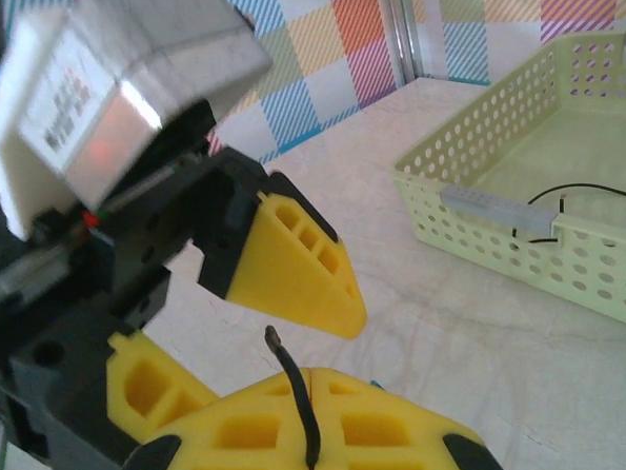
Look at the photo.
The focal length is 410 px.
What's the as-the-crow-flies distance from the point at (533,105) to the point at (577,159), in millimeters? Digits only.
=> 86
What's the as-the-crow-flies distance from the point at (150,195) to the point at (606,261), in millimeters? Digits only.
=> 253
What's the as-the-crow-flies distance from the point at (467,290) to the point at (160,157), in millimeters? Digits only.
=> 277
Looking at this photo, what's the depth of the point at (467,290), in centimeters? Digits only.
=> 32.9
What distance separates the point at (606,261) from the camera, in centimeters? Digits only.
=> 24.4
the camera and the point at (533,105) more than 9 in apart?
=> yep
